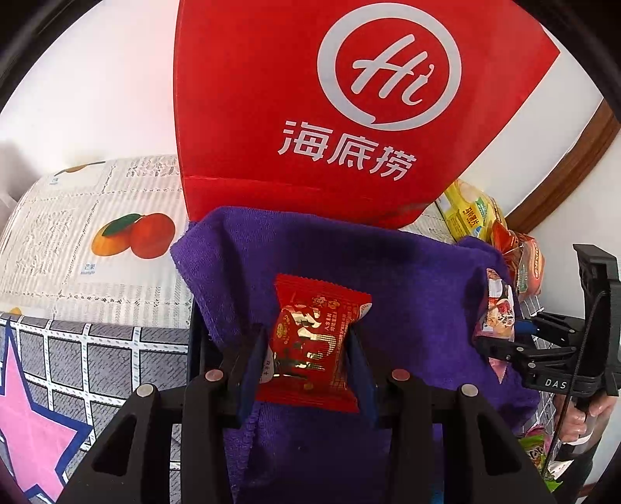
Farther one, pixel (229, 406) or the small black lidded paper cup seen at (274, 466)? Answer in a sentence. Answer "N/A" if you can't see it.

N/A

What's the camera's distance to the small red candy packet seen at (314, 337) in inches? Answer in a sentence. Answer "N/A" if you can't see it.

That's 4.2 inches.

What is the depth value of pixel (317, 182) in inches? Answer in a sentence.

That's 6.4 inches.

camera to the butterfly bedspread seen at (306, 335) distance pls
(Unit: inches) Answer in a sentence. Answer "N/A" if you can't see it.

N/A

